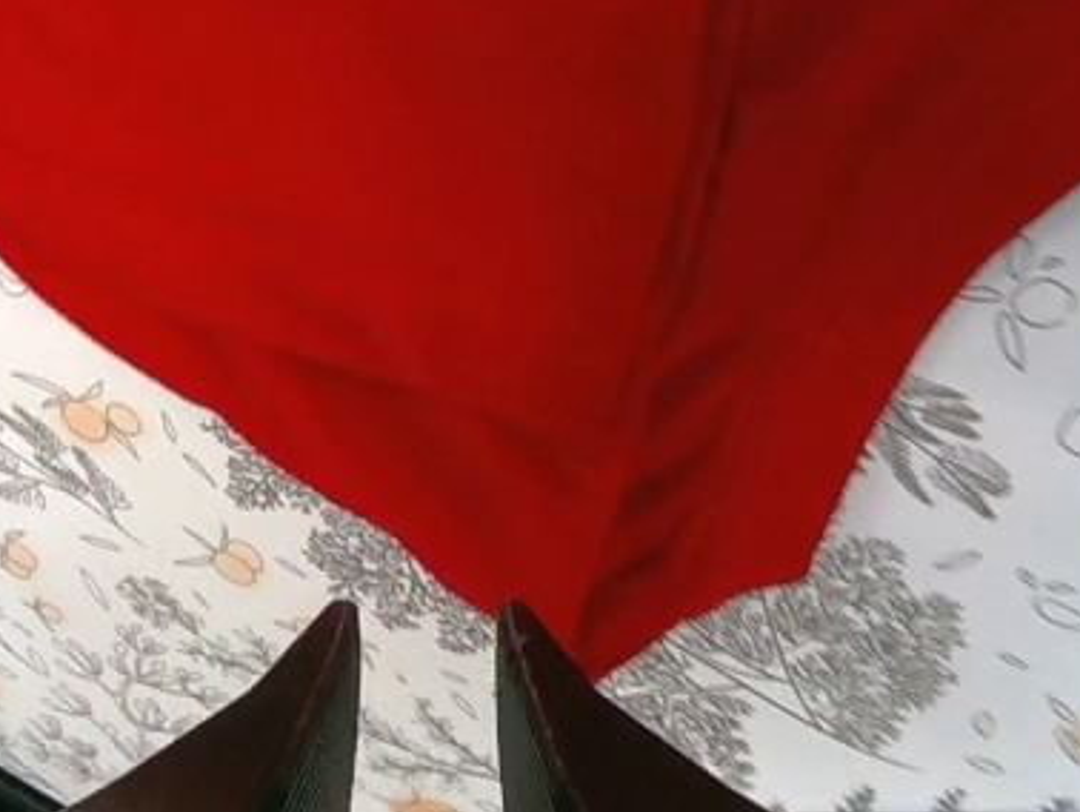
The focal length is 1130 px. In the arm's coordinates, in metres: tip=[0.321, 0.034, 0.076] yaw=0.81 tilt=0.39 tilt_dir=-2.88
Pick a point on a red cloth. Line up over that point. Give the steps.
Red cloth: at (544, 152)
Going straight down, the gripper lands at: (522, 430)
Error right in the image ~ -0.002 m
Error up in the image ~ 0.042 m
Image right, in the arm's axes = (cos(yaw), sin(yaw)) = (cos(0.81), sin(0.81)) = (0.689, 0.724)
Image up, in the arm's axes = (-sin(yaw), cos(yaw)) = (-0.724, 0.689)
Move = error right * image right + error up * image up = -0.002 * (0.689, 0.724) + 0.042 * (-0.724, 0.689) = (-0.032, 0.027) m
Goal = tip + move = (0.321, 0.034) + (-0.032, 0.027) = (0.289, 0.061) m
Distance to move = sqrt((-0.032)**2 + 0.027**2) = 0.042 m
Lined up to begin with (within 0.02 m)? 0.042 >= 0.02, so no
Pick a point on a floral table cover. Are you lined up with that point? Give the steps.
Floral table cover: at (1072, 604)
Going straight down, the gripper lands at: (522, 430)
Error right in the image ~ 0.094 m
Error up in the image ~ -0.029 m
Image right, in the arm's axes = (cos(yaw), sin(yaw)) = (cos(0.81), sin(0.81)) = (0.689, 0.724)
Image up, in the arm's axes = (-sin(yaw), cos(yaw)) = (-0.724, 0.689)
Move = error right * image right + error up * image up = 0.094 * (0.689, 0.724) + (-0.029) * (-0.724, 0.689) = (0.086, 0.048) m
Goal = tip + move = (0.321, 0.034) + (0.086, 0.048) = (0.407, 0.082) m
Distance to move = sqrt(0.086**2 + 0.048**2) = 0.098 m
Lined up (within 0.02 m)? 0.098 >= 0.02, so no
